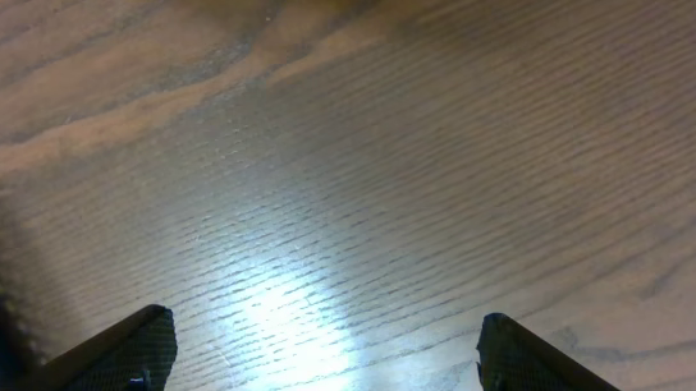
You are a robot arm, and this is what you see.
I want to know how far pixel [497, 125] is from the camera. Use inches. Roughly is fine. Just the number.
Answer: 8
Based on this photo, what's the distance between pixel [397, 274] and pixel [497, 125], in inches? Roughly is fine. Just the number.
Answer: 4
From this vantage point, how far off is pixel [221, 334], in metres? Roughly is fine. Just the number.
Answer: 0.23
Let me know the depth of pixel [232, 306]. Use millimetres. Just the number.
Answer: 222
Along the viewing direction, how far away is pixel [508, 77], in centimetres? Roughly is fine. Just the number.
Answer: 20
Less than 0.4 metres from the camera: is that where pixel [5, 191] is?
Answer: yes
